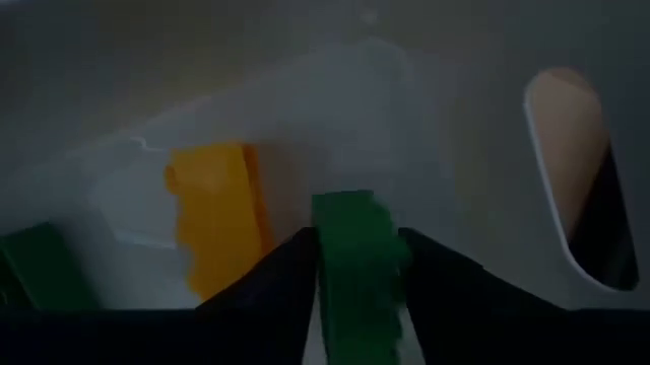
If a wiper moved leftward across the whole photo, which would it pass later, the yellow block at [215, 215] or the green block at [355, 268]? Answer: the yellow block
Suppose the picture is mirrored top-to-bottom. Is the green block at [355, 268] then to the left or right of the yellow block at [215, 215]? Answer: right
